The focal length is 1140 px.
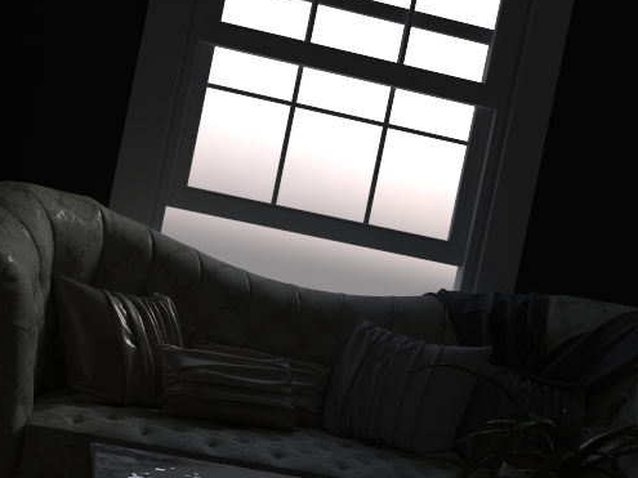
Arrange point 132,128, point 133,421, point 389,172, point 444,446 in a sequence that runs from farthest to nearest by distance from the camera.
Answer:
point 389,172, point 132,128, point 444,446, point 133,421

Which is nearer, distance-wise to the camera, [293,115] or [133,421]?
[133,421]

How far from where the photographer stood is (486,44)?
5195 mm

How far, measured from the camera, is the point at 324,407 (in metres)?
4.27

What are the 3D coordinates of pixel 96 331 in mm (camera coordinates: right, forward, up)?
(-754, 3826, -313)

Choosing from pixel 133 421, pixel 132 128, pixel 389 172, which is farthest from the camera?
pixel 389 172

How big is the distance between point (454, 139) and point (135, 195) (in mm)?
1463

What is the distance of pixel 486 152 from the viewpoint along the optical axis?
17.1 ft

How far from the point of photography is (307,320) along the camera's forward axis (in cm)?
445

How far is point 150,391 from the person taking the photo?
3.86m

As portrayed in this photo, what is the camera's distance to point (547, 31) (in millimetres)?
5193

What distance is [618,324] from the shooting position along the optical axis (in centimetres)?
433

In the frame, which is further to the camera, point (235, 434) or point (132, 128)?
point (132, 128)

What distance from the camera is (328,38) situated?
16.6ft

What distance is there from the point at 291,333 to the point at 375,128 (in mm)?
1191

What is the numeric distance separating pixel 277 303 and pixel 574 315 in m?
1.15

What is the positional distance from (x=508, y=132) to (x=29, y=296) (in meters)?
2.56

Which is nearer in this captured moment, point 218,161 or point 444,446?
point 444,446

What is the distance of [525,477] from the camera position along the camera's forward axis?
1885 millimetres

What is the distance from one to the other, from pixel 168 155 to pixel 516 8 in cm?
169

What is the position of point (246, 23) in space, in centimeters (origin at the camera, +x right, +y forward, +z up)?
(-31, 498, 93)

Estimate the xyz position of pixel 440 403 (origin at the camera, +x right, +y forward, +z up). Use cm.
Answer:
(43, 410, -59)

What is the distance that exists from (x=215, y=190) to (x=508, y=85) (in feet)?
4.57
